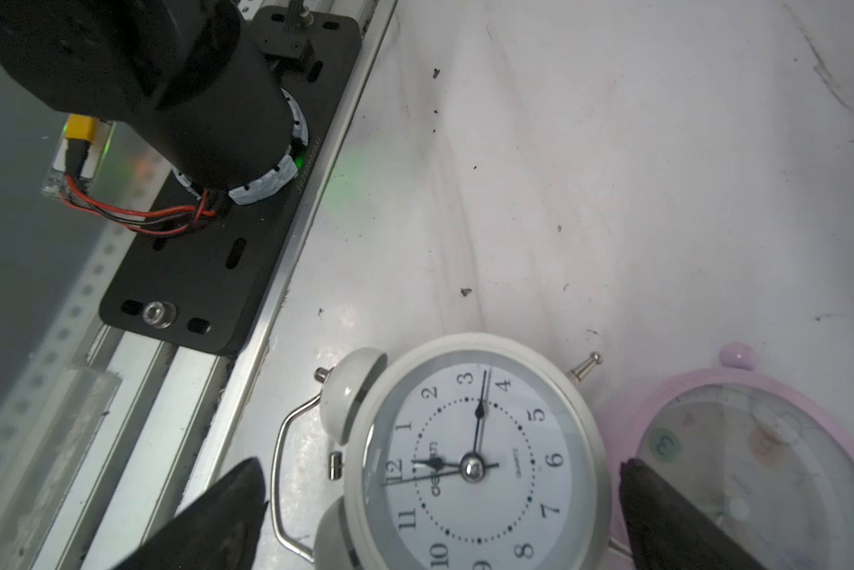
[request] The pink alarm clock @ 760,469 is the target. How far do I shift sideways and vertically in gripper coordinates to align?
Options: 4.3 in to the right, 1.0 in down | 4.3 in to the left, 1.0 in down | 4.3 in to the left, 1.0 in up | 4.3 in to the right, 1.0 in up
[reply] 4.3 in to the right, 1.0 in down
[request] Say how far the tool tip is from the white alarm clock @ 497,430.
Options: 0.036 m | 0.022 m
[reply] 0.022 m
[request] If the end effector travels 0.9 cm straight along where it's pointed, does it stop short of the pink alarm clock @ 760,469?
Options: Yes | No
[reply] Yes
